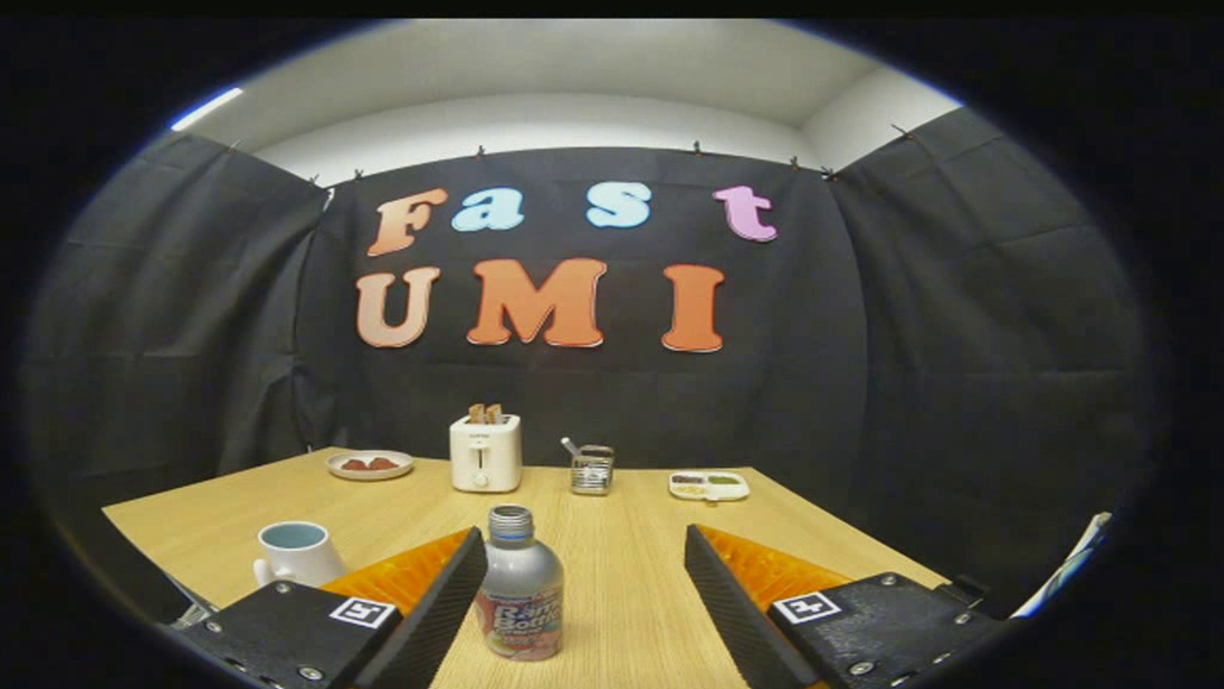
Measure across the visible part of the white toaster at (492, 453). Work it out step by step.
True size ≈ 15.4 cm
Edge pixels: (450, 455), (521, 452)
Size in pixels = √((521 - 450)² + (455 - 452)²) = 71 px
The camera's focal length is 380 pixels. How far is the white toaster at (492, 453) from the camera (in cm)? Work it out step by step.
Depth = focal length · true size / size in pixels = 380 · 15.4 / 71 = 82.4 cm
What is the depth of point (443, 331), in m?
1.074
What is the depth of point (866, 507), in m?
0.847
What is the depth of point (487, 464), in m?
0.792
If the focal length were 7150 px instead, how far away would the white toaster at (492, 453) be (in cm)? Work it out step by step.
Depth = focal length · true size / size in pixels = 7150 · 15.4 / 71 = 1550.8 cm
